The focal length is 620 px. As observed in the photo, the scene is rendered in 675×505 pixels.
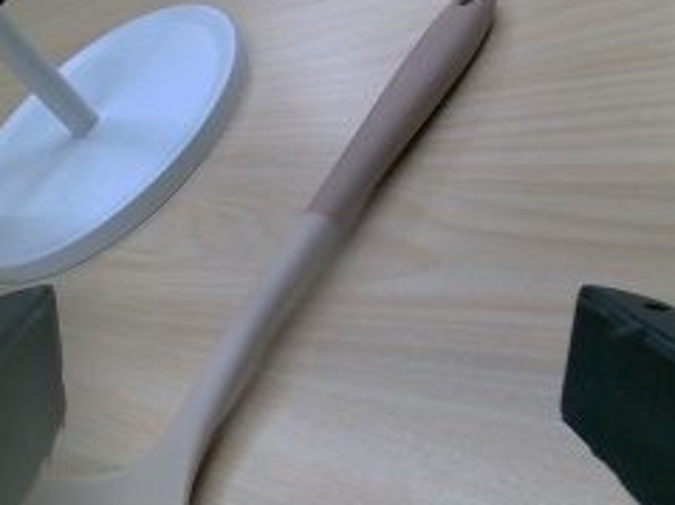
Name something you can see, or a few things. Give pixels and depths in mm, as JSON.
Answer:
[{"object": "white stand", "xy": [100, 150], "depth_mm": 326}]

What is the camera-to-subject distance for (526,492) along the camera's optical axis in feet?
0.50

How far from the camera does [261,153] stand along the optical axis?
0.28 m

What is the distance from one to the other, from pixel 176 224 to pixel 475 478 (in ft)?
0.57

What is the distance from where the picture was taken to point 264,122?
0.29m

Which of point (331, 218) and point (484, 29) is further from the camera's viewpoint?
point (484, 29)

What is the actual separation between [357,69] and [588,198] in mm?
133

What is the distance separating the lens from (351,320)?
0.670ft

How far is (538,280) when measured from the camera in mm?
186

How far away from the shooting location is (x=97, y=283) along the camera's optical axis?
0.900ft

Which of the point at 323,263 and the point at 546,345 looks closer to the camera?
the point at 546,345

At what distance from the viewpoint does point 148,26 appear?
1.298ft

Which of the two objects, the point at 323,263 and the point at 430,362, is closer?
the point at 430,362

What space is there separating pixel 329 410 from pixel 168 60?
25.1cm

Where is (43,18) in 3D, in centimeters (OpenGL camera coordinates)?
(-27.7, 22.2, -55.5)

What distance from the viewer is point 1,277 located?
306 mm

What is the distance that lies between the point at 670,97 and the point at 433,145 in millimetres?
75

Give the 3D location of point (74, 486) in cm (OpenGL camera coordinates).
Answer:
(-9.1, -8.2, -20.1)
